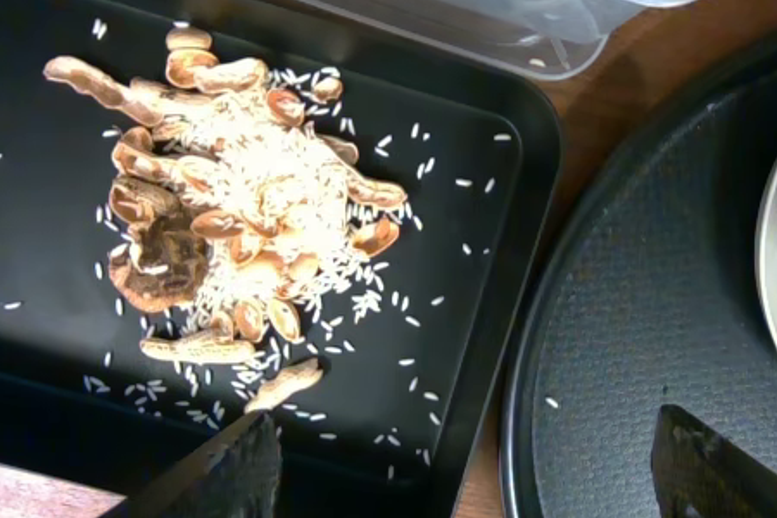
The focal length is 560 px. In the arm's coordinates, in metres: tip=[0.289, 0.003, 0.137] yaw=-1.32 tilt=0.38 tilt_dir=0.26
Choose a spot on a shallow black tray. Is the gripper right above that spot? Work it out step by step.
Shallow black tray: pixel (487, 256)
Spot straight below the gripper: (469, 292)
Offset right in the image: about 0.007 m
Offset up in the image: about 0.016 m
Image right, in the arm's axes = (cos(yaw), sin(yaw)) = (cos(-1.32), sin(-1.32)) = (0.248, -0.969)
Image up, in the arm's axes = (-sin(yaw), cos(yaw)) = (0.969, 0.248)
Move = offset right * image right + offset up * image up = 0.007 * (0.248, -0.969) + 0.016 * (0.969, 0.248) = (0.017, -0.003) m
New position = tip + move = (0.289, 0.003) + (0.017, -0.003) = (0.306, 0.000) m
Distance to move = sqrt(0.017^2 + (-0.003)^2) = 0.017 m
Lined up (within 0.02 m)? 0.017 < 0.02, so yes
